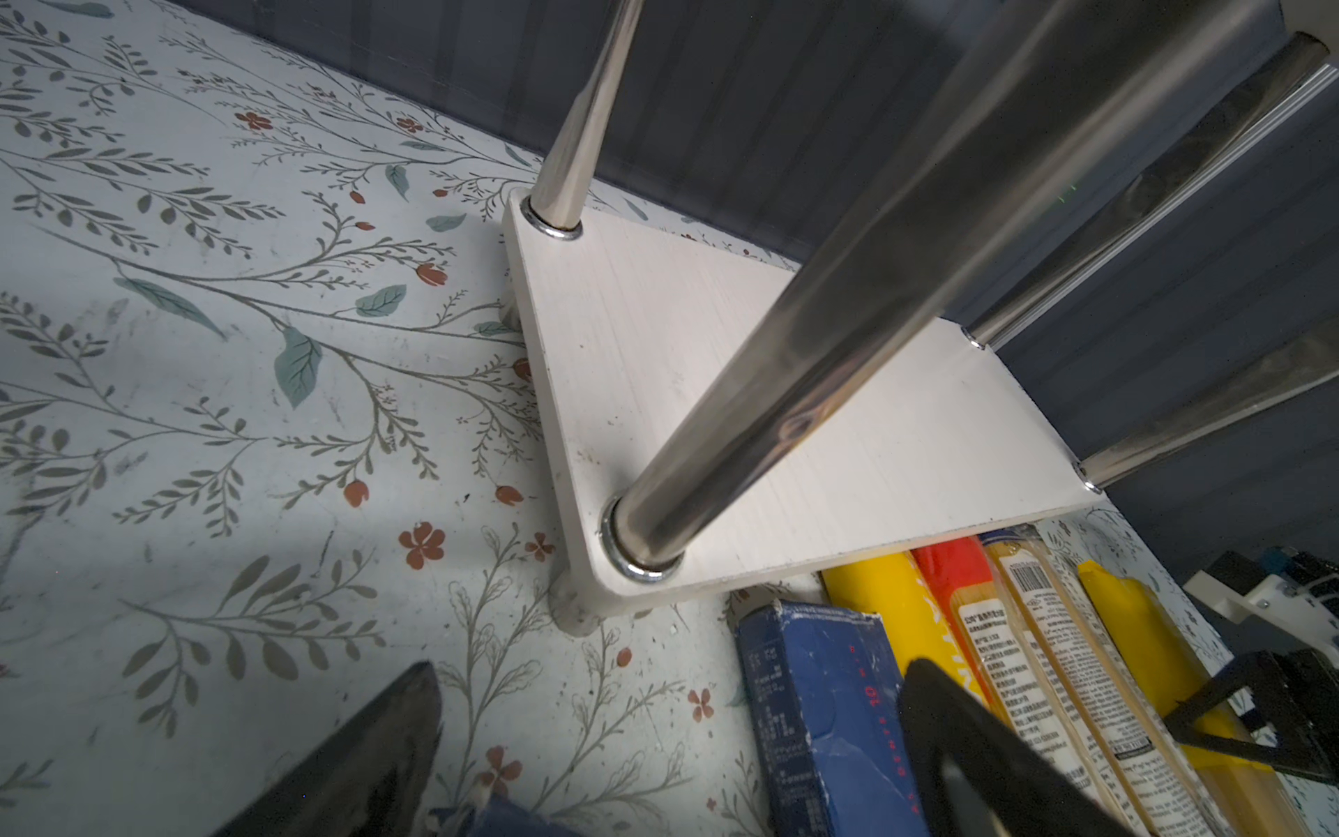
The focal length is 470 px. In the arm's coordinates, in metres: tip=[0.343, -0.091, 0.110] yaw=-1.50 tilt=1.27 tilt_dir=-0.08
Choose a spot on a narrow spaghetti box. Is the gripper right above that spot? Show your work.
Narrow spaghetti box: pixel (816, 655)
Going straight down, the gripper lands at: (531, 778)
Error right in the image ≈ 0.103 m
Error up in the image ≈ 0.042 m
Image right, in the arm's axes = (cos(yaw), sin(yaw)) = (cos(-1.50), sin(-1.50)) = (0.071, -0.997)
Image up, in the arm's axes = (-sin(yaw), cos(yaw)) = (0.997, 0.071)
Move = error right × image right + error up × image up = 0.103 × (0.071, -0.997) + 0.042 × (0.997, 0.071) = (0.049, -0.100) m
Goal = tip + move = (0.343, -0.091) + (0.049, -0.100) = (0.392, -0.191) m
Distance to move = √(0.049² + (-0.100)²) = 0.111 m
Lined up (within 0.02 m)? 0.111 ≥ 0.02, so no
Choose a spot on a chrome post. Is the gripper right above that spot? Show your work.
Chrome post: pixel (555, 201)
Going straight down, the gripper lands at: (531, 778)
Error right in the image ≈ -0.052 m (measured in the arm's xy plane; from this camera angle, the point appears right of the landing spot)
Error up in the image ≈ 0.192 m
Image right, in the arm's axes = (cos(yaw), sin(yaw)) = (cos(-1.50), sin(-1.50)) = (0.071, -0.997)
Image up, in the arm's axes = (-sin(yaw), cos(yaw)) = (0.997, 0.071)
Move = error right × image right + error up × image up = -0.052 × (0.071, -0.997) + 0.192 × (0.997, 0.071) = (0.188, 0.065) m
Goal = tip + move = (0.343, -0.091) + (0.188, 0.065) = (0.531, -0.026) m
Distance to move = √(0.188² + 0.065²) = 0.199 m
Lined up (within 0.02 m)? 0.199 ≥ 0.02, so no
